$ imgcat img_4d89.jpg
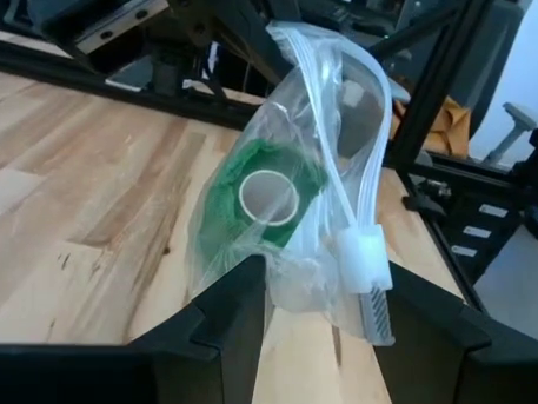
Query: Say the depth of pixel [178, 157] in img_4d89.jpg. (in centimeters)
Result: 44.9 cm, roughly.
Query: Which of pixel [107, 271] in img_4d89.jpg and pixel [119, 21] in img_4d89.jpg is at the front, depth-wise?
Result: Closer: pixel [119, 21] in img_4d89.jpg
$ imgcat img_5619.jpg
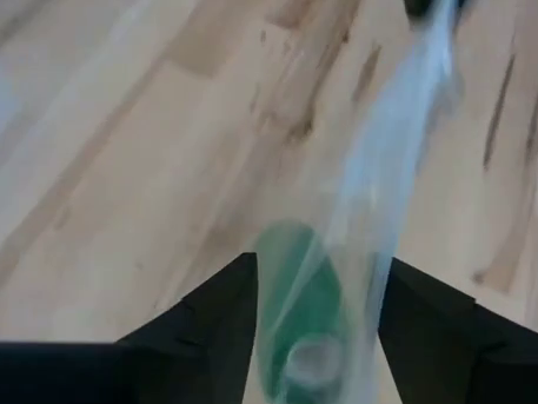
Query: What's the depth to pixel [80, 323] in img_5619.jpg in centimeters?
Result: Pixel [80, 323] in img_5619.jpg sits about 21.4 cm away.
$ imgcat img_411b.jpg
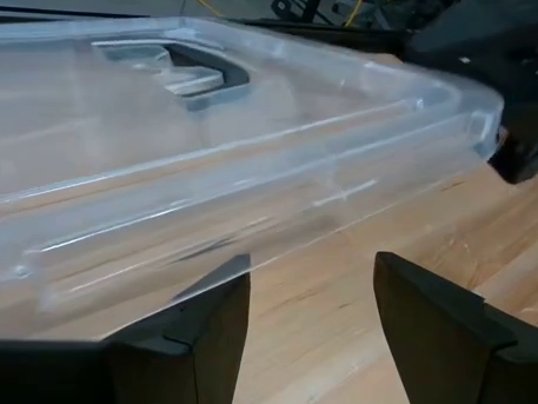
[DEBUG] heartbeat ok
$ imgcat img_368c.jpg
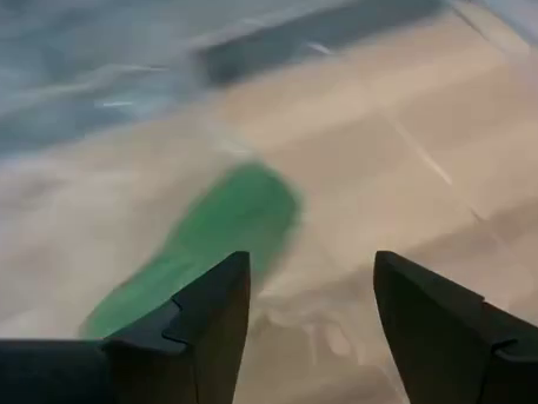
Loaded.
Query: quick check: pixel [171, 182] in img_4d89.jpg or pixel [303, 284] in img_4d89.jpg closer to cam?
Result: Pixel [303, 284] in img_4d89.jpg, I think.
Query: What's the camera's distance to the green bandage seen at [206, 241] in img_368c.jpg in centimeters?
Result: Around 21.4 cm.
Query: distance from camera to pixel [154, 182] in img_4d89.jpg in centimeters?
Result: Maybe 39.1 cm.
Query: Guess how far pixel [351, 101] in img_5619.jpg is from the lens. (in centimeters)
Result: Pixel [351, 101] in img_5619.jpg sits about 30.8 cm away.
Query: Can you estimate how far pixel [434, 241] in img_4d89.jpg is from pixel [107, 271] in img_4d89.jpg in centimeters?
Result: Somewhere around 34.5 cm.
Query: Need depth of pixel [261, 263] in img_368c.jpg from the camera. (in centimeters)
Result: The depth is 20.8 cm.
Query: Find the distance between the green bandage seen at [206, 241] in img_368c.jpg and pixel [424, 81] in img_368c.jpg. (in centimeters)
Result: Best guess: 17.2 cm.
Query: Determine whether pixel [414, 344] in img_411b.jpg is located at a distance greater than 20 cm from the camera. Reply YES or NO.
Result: NO
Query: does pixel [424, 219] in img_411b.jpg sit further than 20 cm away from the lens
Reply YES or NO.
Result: YES
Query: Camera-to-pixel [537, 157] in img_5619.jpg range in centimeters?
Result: Pixel [537, 157] in img_5619.jpg sits about 30.6 cm away.
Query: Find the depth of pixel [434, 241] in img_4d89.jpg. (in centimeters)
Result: Its depth is about 43.5 cm.
